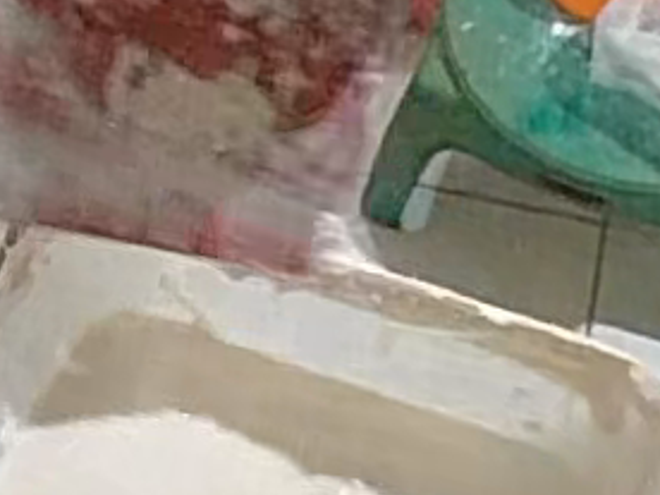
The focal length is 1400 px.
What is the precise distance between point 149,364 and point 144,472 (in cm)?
3.1

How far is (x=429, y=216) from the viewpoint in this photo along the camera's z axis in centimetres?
151.4

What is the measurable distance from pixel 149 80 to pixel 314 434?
0.396ft

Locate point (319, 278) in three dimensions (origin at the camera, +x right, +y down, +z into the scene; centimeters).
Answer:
(-0.3, 0.8, 35.7)

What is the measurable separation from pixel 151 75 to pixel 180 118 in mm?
14

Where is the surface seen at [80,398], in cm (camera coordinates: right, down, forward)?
(-6.9, 4.2, 38.5)

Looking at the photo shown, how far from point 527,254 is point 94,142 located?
1.228 metres

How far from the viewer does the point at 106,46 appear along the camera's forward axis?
0.300 meters

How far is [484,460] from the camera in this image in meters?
0.378

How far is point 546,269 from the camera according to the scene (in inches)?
59.13

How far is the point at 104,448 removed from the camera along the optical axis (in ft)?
1.242

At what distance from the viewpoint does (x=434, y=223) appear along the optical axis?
4.958 ft

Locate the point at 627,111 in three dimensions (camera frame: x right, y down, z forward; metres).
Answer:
(0.266, -0.124, 1.297)

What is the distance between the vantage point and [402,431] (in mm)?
383

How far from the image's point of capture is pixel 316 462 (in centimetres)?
38.0

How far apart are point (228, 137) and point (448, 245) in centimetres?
117.9

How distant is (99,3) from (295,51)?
0.160 ft

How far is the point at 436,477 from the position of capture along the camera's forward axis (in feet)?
1.238
